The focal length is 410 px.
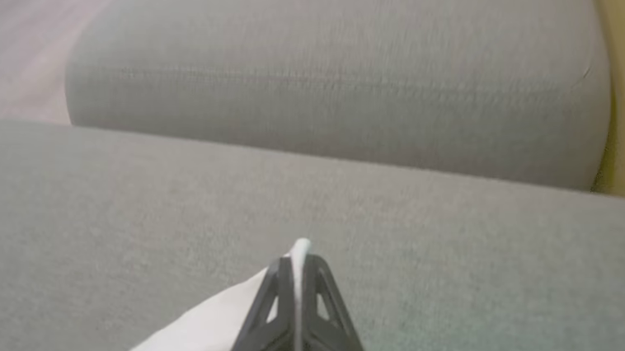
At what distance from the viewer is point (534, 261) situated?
171 mm

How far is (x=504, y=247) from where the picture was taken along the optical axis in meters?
0.179

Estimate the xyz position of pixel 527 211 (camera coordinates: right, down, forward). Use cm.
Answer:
(10.1, 1.7, 19.5)

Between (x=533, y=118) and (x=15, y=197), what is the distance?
37.4cm

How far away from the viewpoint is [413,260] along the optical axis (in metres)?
0.176

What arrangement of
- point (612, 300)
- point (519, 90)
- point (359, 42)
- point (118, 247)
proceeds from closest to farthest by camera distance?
point (612, 300), point (118, 247), point (519, 90), point (359, 42)

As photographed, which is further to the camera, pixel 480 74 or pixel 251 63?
pixel 251 63

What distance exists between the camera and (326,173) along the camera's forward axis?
0.750 ft

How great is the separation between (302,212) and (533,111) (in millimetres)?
231

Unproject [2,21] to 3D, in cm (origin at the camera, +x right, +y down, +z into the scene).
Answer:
(-115.6, -57.4, 152.3)

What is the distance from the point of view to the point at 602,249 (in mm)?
175

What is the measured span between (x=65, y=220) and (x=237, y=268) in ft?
0.366

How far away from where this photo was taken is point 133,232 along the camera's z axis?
204 millimetres

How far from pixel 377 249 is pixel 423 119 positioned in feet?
0.647

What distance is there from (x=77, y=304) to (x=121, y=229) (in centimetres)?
4.6

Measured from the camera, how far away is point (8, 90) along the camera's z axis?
1153 mm

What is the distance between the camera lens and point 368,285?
0.168 meters

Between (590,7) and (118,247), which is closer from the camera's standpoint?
(118,247)

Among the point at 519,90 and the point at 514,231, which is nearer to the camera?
the point at 514,231

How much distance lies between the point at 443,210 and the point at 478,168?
0.173 metres

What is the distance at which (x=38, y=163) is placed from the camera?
0.868ft

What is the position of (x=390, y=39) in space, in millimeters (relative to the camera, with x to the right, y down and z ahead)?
(66, -114, 369)

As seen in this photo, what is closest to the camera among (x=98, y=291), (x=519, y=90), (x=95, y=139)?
(x=98, y=291)
